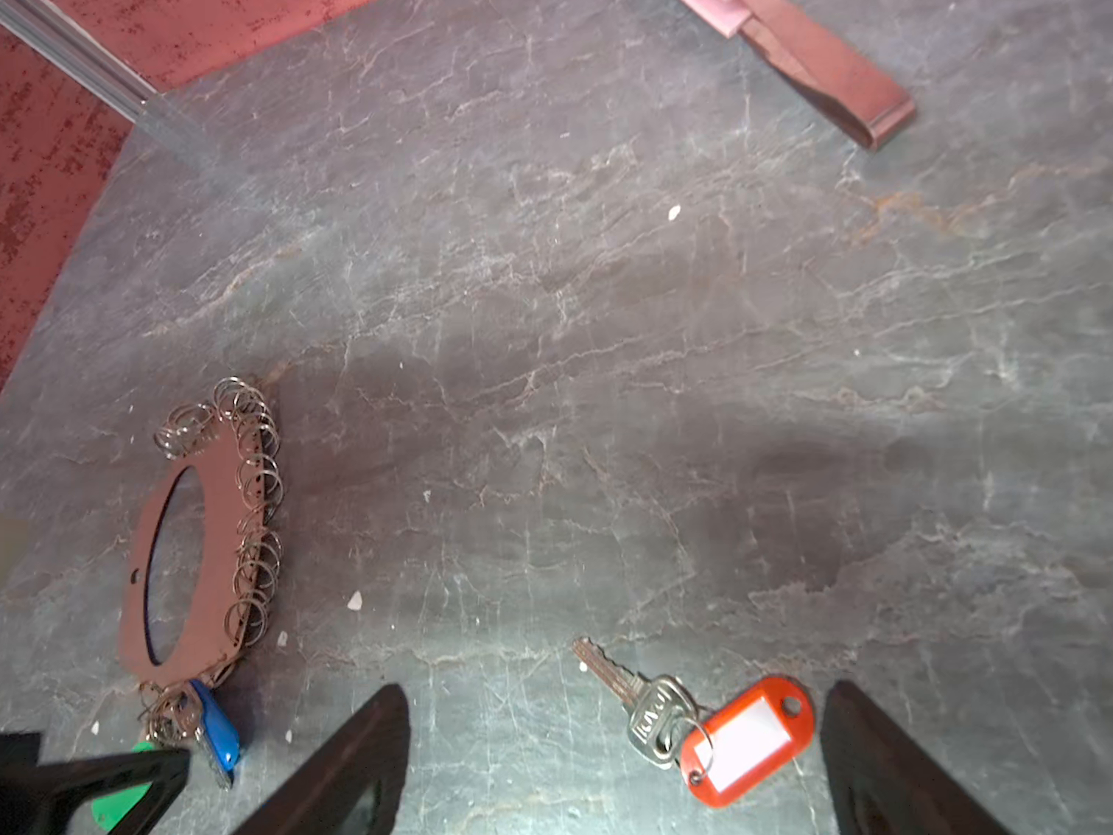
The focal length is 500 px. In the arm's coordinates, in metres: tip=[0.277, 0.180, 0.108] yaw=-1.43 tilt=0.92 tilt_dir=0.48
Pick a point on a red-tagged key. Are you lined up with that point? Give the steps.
Red-tagged key: at (757, 732)
Spot straight below the gripper: (713, 679)
Gap right in the picture ≈ 0.013 m
Gap up in the picture ≈ -0.015 m
Picture right, in the arm's axes = (cos(yaw), sin(yaw)) = (cos(-1.43), sin(-1.43)) = (0.140, -0.990)
Picture up, in the arm's axes = (-sin(yaw), cos(yaw)) = (0.990, 0.140)
Move = gap right × picture right + gap up × picture up = 0.013 × (0.140, -0.990) + (-0.015) × (0.990, 0.140) = (-0.013, -0.015) m
Goal = tip + move = (0.277, 0.180) + (-0.013, -0.015) = (0.264, 0.165) m
Distance to move = √((-0.013)² + (-0.015)²) = 0.01985 m
Lined up (within 0.02 m)? 0.01985 < 0.02, so yes
